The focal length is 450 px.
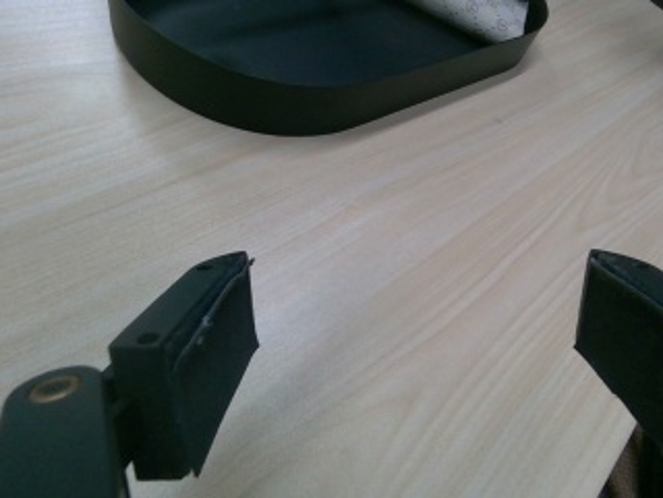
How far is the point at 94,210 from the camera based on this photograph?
0.169 metres

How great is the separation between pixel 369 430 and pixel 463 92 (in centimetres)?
21.0

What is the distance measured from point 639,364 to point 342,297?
11.2 cm

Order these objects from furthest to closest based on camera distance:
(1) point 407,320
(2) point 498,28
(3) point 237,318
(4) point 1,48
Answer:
(2) point 498,28 > (4) point 1,48 > (1) point 407,320 > (3) point 237,318

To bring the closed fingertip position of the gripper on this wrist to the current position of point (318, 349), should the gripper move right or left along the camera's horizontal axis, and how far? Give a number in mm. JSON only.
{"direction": "left", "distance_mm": 25}

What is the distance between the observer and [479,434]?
157mm

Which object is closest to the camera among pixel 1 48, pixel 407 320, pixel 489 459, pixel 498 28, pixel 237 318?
pixel 237 318

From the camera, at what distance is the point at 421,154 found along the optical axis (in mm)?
231

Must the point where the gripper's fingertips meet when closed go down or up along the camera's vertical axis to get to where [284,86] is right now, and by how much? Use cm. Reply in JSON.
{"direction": "up", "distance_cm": 7.5}

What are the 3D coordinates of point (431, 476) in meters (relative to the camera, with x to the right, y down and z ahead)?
(0.033, 0.075, 0.146)

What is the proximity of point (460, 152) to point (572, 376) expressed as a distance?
0.126 meters

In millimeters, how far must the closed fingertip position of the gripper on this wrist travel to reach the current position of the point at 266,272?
75

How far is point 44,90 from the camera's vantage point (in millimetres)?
192

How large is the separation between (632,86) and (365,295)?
322 millimetres

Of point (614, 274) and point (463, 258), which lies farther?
point (463, 258)

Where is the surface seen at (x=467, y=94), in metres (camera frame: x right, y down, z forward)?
(0.084, -0.096, 0.271)

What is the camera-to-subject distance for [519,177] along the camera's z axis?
0.241m

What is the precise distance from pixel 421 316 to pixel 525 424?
5.6cm

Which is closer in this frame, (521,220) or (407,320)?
(407,320)

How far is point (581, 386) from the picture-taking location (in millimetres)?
178

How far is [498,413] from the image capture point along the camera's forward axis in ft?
0.535

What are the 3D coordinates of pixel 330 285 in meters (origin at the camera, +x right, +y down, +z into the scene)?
(0.000, 0.014, 0.176)

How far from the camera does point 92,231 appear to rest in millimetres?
165

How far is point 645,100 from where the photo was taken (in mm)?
335

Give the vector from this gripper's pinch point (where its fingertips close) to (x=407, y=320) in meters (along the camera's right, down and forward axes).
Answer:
(0.010, 0.021, 0.064)

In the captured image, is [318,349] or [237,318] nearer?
[237,318]
